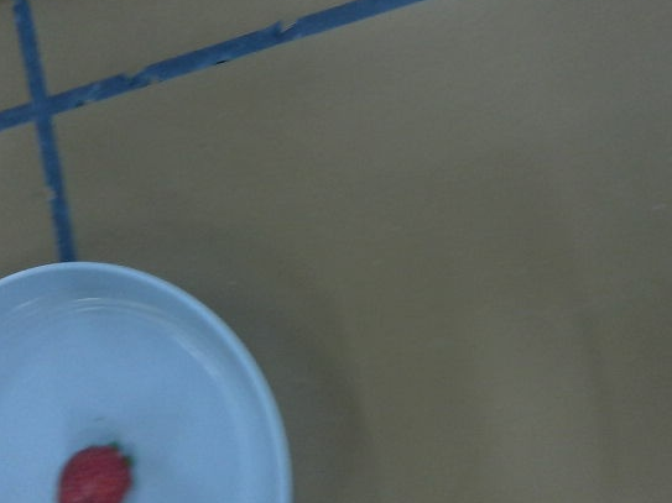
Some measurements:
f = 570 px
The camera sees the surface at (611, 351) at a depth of 9.6 in.
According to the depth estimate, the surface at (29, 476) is 11.3 in from the camera.
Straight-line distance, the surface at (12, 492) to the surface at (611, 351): 11.5 in.
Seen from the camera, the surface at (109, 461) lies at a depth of 10.6 in.
